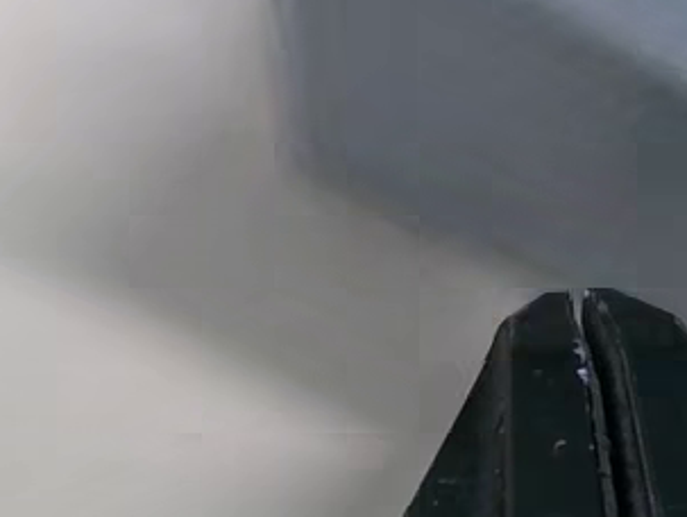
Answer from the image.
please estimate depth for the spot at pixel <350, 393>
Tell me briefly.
Somewhere near 11.8 centimeters.
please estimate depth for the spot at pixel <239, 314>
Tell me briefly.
Somewhere near 12.2 centimeters.
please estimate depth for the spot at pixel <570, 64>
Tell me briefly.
Somewhere near 8.3 centimeters.
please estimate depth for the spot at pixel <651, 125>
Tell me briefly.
Somewhere near 8.4 centimeters.
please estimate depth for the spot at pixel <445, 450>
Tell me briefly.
Somewhere near 6.8 centimeters.
